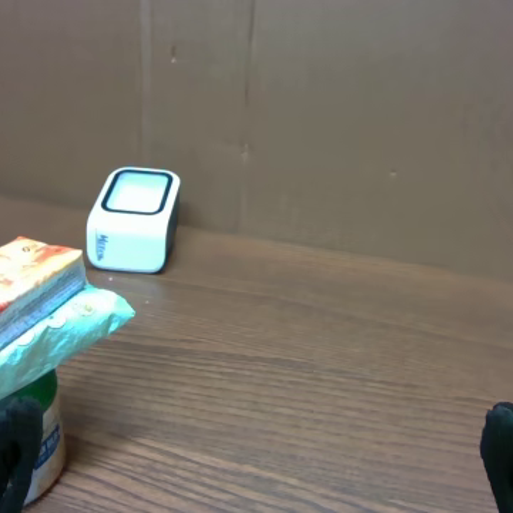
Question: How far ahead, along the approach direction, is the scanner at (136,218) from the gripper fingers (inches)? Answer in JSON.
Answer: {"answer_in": 16.0}

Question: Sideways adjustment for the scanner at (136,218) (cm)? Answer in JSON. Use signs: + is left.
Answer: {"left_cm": 14.3}

